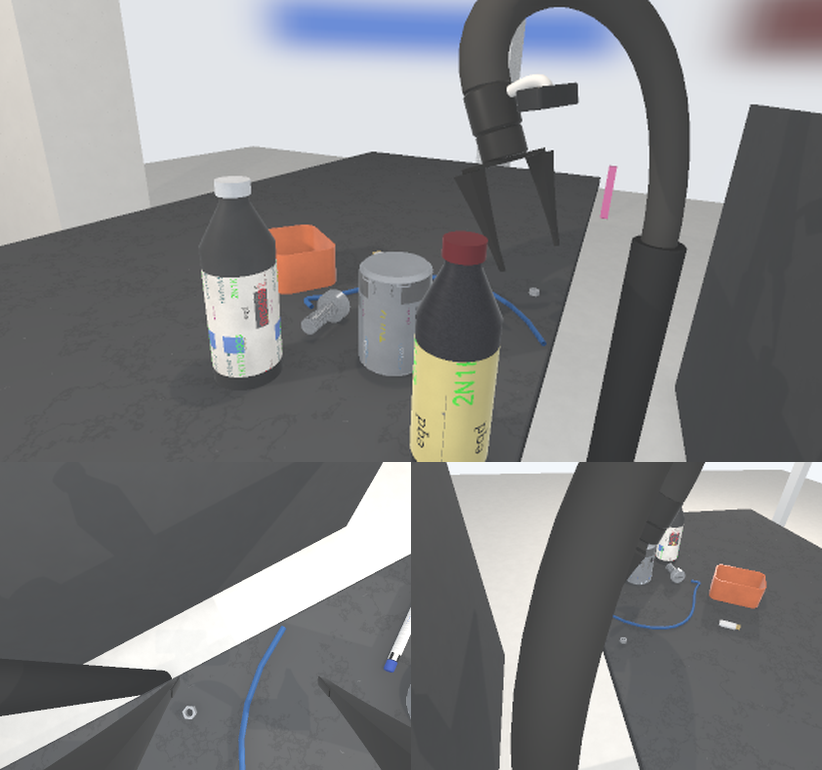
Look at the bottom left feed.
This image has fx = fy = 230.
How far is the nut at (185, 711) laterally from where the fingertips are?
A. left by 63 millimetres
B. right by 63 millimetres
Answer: A
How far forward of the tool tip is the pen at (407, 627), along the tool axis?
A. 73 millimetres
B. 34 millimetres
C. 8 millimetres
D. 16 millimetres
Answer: A
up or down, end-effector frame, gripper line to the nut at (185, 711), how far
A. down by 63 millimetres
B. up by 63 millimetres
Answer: A
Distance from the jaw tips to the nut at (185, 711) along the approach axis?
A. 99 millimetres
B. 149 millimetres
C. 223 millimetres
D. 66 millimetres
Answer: D
